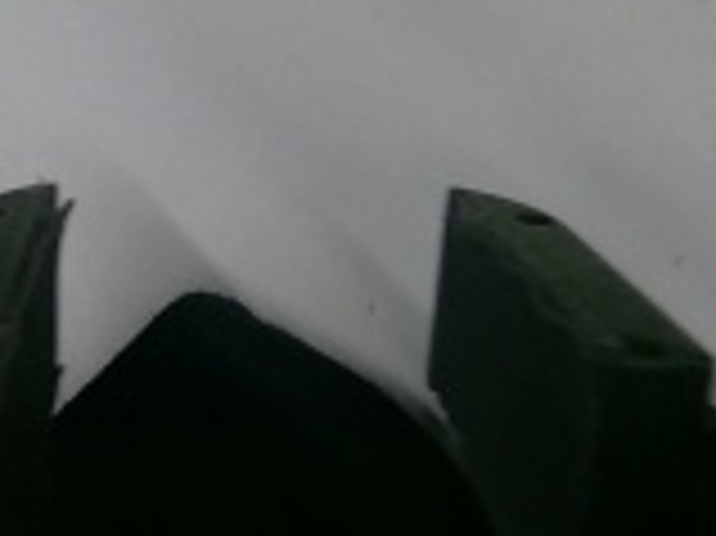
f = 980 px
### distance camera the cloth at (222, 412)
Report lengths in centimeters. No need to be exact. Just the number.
9

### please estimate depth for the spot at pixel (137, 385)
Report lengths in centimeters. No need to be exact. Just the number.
9

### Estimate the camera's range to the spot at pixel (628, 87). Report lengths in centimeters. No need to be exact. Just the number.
14

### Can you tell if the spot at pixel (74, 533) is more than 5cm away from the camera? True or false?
true

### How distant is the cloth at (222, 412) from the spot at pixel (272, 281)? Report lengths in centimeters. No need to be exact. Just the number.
3

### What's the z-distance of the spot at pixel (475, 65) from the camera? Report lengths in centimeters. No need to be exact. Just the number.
14

